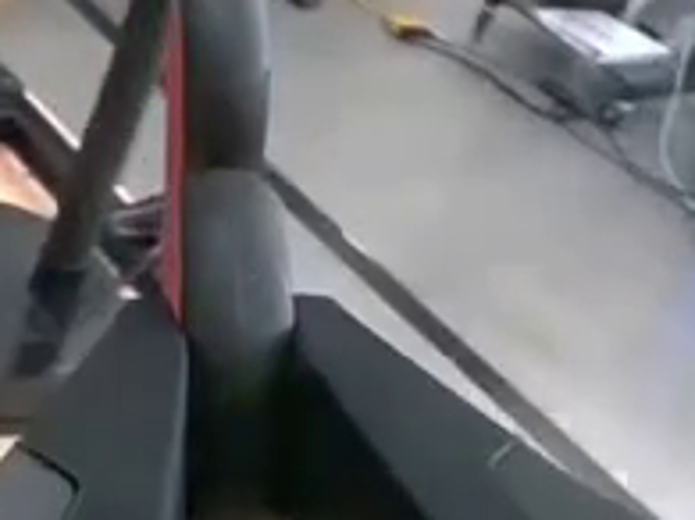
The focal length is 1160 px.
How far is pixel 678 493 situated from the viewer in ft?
6.80

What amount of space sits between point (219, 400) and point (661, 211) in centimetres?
292.7

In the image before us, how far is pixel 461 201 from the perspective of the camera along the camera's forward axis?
260.4cm

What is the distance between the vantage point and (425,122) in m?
2.85

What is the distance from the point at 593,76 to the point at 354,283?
49.03 inches

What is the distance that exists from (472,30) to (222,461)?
130.48 inches

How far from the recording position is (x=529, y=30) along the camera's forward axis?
3.35 meters

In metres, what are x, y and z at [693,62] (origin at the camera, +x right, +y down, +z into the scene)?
(0.908, -0.541, 3.274)

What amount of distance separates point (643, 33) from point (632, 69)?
0.890ft

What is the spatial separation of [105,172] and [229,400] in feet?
1.30

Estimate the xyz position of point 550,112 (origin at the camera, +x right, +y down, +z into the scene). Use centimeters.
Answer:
(51.7, -39.5, 315.3)

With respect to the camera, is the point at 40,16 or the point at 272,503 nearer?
the point at 272,503

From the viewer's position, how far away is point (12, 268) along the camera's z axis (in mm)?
495

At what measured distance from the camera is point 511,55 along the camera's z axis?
3271 millimetres

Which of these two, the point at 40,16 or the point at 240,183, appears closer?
the point at 240,183

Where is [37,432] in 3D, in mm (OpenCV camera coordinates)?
(-21, 12, 76)

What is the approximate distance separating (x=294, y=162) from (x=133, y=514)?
2.41m

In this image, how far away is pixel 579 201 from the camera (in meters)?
2.81

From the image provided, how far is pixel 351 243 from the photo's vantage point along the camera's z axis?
2.29 meters

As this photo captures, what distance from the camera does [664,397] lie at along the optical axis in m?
2.29
